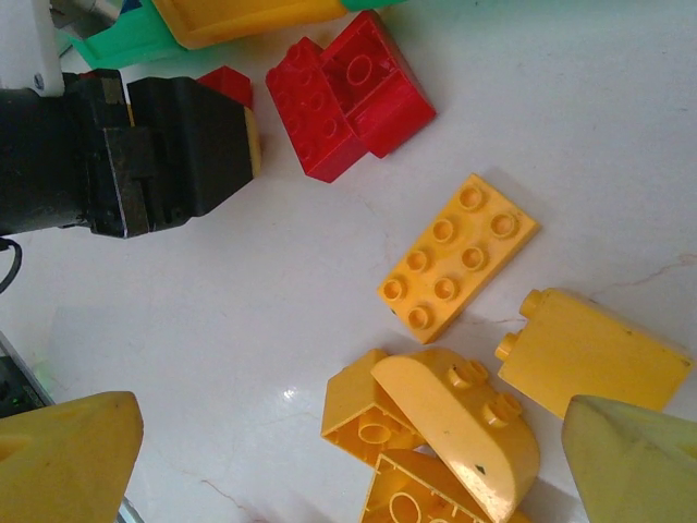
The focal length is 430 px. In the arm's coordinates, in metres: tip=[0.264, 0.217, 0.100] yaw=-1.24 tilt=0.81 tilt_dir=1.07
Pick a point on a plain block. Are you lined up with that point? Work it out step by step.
Plain block: at (588, 354)
Going straight down, the gripper lands at: (456, 377)
Error right in the image: about 0.041 m
Error up in the image: about 0.011 m
Image right, in the arm's axes = (cos(yaw), sin(yaw)) = (cos(-1.24), sin(-1.24)) = (0.325, -0.946)
Image up, in the arm's axes = (-sin(yaw), cos(yaw)) = (0.946, 0.325)
Move = error right * image right + error up * image up = 0.041 * (0.325, -0.946) + 0.011 * (0.946, 0.325) = (0.024, -0.035) m
New position = tip + move = (0.264, 0.217) + (0.024, -0.035) = (0.288, 0.182) m
Distance to move = sqrt(0.024^2 + (-0.035)^2) = 0.042 m
Lined up (within 0.02 m)? 0.042 >= 0.02, so no
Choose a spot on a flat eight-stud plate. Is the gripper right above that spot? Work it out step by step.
Flat eight-stud plate: at (457, 256)
Going straight down, the gripper lands at: (456, 377)
Error right in the image: about -0.005 m
Error up in the image: about 0.043 m
Image right, in the arm's axes = (cos(yaw), sin(yaw)) = (cos(-1.24), sin(-1.24)) = (0.325, -0.946)
Image up, in the arm's axes = (-sin(yaw), cos(yaw)) = (0.946, 0.325)
Move = error right * image right + error up * image up = -0.005 * (0.325, -0.946) + 0.043 * (0.946, 0.325) = (0.039, 0.019) m
New position = tip + move = (0.264, 0.217) + (0.039, 0.019) = (0.303, 0.236) m
Distance to move = sqrt(0.039^2 + 0.019^2) = 0.043 m
Lined up (within 0.02 m)? 0.043 >= 0.02, so no
